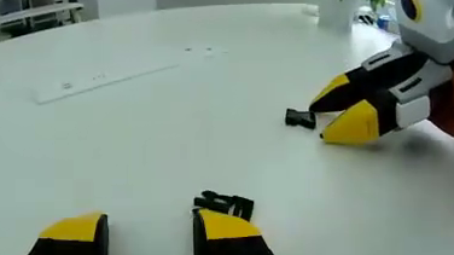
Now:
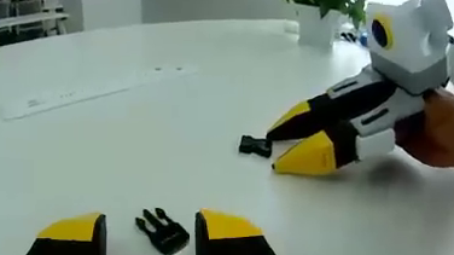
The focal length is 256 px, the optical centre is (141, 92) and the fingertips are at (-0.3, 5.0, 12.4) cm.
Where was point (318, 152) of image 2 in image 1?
[362, 120]
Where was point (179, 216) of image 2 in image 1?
[233, 192]
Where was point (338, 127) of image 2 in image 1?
[377, 96]
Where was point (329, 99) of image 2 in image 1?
[365, 71]
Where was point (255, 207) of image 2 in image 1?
[301, 180]
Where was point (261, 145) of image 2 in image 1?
[306, 117]
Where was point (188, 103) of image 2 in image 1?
[224, 82]
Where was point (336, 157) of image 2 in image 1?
[379, 125]
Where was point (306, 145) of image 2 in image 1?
[350, 114]
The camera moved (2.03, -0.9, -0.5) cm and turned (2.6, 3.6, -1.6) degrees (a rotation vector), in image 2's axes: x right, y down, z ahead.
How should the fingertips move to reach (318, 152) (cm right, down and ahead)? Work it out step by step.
Same point in image 1: (362, 120)
Lens distortion: too large to triangulate
Depth: about 14.2 cm
Right of the camera: about 12.2 cm
Down from the camera: about 4.2 cm
Offset = (right, down, depth) - fingertips = (12.2, 4.2, 14.2) - (-0.3, 5.0, 12.4) = (12.5, -0.8, 1.8) cm
Between the fingers? no
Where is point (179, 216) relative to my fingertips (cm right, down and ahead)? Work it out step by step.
Same point in image 1: (233, 192)
Lens distortion: too large to triangulate
Depth: about 13.8 cm
Right of the camera: about 2.2 cm
Down from the camera: about 7.4 cm
Offset = (right, down, depth) - fingertips = (2.2, 7.4, 13.8) - (-0.3, 5.0, 12.4) = (2.5, 2.4, 1.4) cm
Between the fingers? no
